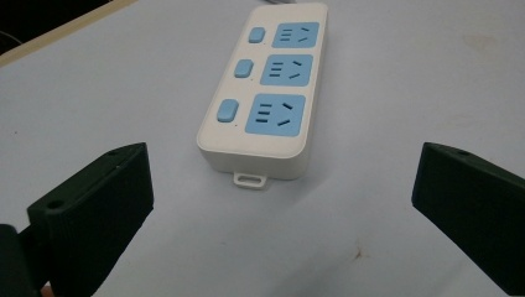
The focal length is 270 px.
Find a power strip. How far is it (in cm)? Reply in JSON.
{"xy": [254, 136], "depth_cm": 16.5}
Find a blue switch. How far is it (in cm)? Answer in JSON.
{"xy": [227, 113], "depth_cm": 17.7}
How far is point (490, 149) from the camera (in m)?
0.165
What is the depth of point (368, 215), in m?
0.155
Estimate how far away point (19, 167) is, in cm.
22.8
